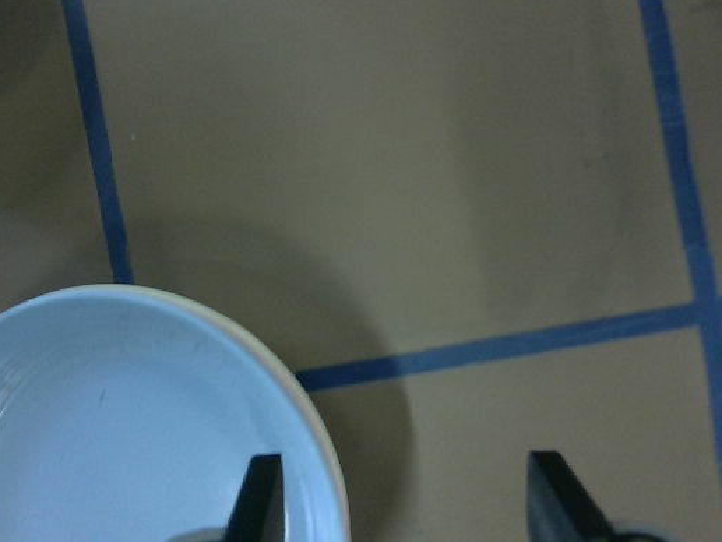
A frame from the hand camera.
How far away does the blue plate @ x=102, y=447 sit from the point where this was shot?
It's about 311 millimeters away.
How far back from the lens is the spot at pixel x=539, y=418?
Roughly 314 millimeters.
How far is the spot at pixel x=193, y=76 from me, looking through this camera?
Estimated at 316 millimeters.
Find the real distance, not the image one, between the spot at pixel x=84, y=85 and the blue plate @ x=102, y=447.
approx 178 millimeters
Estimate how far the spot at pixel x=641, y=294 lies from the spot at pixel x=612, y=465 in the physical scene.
roughly 83 millimeters
